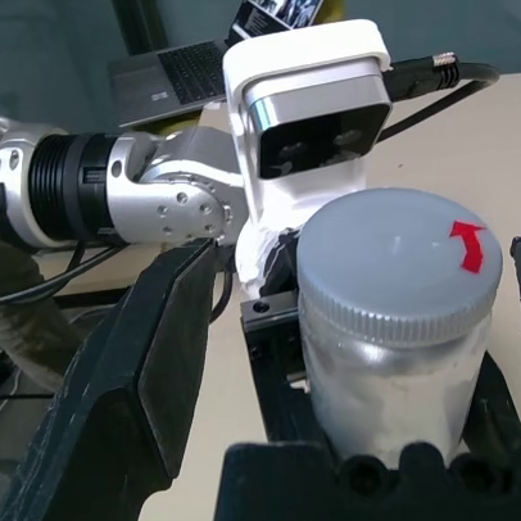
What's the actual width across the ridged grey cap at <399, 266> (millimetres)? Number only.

41

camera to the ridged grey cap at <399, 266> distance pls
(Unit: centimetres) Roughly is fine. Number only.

10

